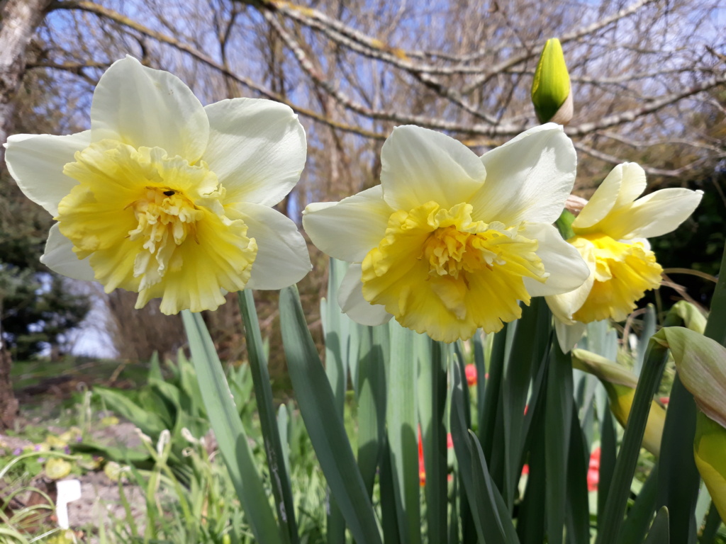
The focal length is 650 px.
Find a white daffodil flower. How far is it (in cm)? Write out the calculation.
Location: (169, 191)
Edges: (7, 163), (293, 222)
Span in pixels = √((293 - 7)² + (222 - 163)²) = 292 px
Physical span ≈ 10.0 cm
Distance from the camera = focal length · physical span / span in pixels = 650 · 10.0 / 292 = 22.3 cm
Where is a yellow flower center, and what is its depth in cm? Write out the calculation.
Location: (154, 227)
Edges: (64, 168), (243, 286)
Span in pixels = √((243 - 64)² + (286 - 168)²) = 214 px
Physical span ≈ 7.4 cm
Distance from the camera = focal length · physical span / span in pixels = 650 · 7.4 / 214 = 22.5 cm
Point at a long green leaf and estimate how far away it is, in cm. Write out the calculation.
Location: (519, 388)
Edges: (510, 511), (537, 298)
Span in pixels = √((537 - 510)² + (511 - 298)²) = 215 px
Physical span ≈ 8.9 cm
Distance from the camera = focal length · physical span / span in pixels = 650 · 8.9 / 215 = 26.9 cm
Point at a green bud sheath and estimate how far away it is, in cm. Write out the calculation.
Location: (551, 86)
Edges: (551, 38), (553, 121)
Span in pixels = √((553 - 551)² + (121 - 38)²) = 83 px
Physical span ≈ 3.2 cm
Distance from the camera = focal length · physical span / span in pixels = 650 · 3.2 / 83 = 25.1 cm
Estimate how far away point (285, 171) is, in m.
0.227
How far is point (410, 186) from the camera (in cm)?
22.1
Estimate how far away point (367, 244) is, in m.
0.229
